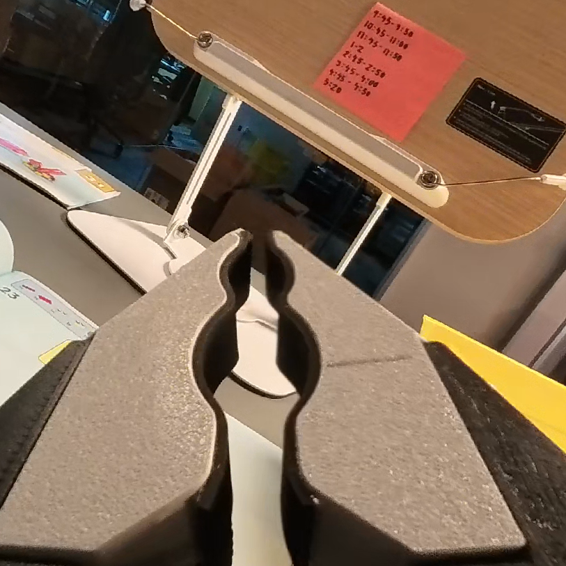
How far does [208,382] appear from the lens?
9.8 centimetres

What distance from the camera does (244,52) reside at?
1.308 ft

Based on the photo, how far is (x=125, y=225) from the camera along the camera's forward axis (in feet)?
1.57

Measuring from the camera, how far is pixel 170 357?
0.09 m

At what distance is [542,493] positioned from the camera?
0.07m

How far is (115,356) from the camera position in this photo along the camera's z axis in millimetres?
92
